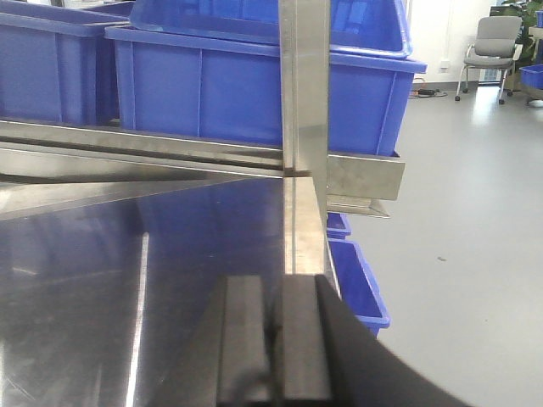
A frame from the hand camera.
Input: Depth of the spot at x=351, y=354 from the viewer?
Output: 81 mm from the camera.
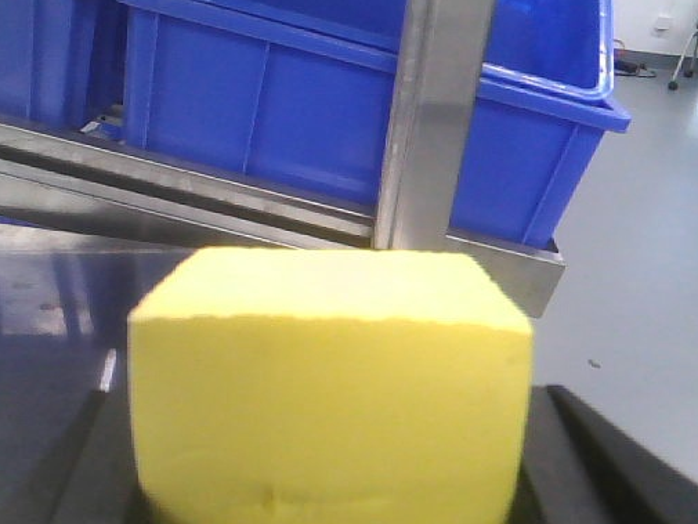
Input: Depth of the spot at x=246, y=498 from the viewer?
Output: 86 mm from the camera.
